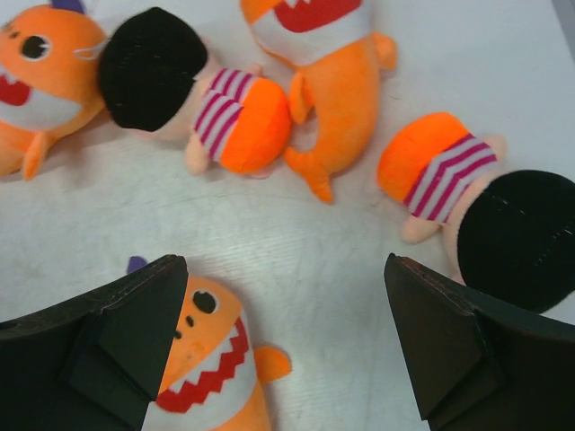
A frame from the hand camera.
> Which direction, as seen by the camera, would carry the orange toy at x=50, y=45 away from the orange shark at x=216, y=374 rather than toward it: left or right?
Left.
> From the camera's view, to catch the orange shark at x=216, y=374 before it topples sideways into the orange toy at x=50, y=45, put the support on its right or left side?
Left.
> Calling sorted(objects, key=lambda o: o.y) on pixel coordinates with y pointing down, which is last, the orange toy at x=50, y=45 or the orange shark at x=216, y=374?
The orange shark.
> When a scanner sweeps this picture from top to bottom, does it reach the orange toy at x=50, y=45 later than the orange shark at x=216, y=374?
No.
